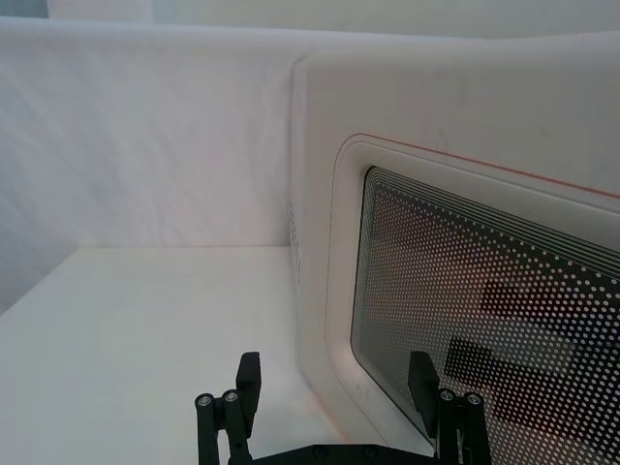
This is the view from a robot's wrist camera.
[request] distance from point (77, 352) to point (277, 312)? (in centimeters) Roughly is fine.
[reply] 19 cm
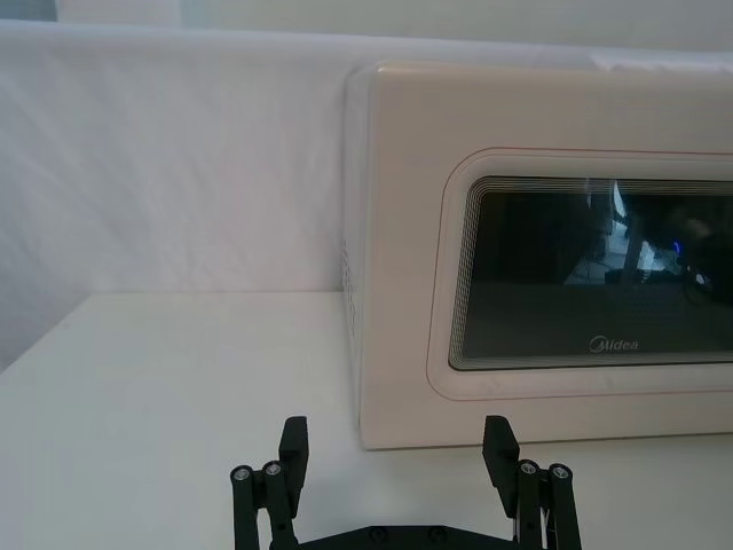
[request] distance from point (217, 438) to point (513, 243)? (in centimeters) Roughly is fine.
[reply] 25 cm
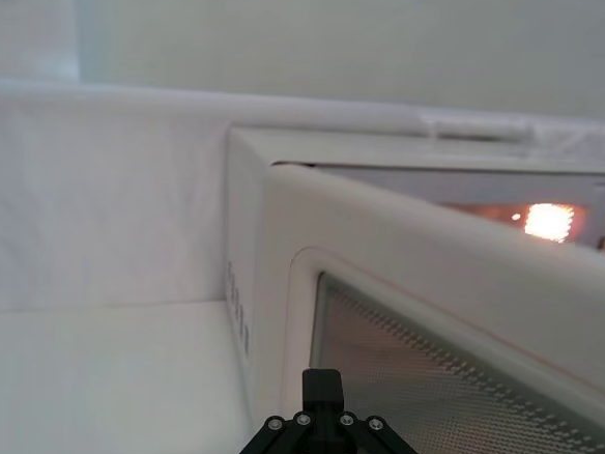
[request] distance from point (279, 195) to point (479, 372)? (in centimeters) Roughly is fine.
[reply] 15 cm
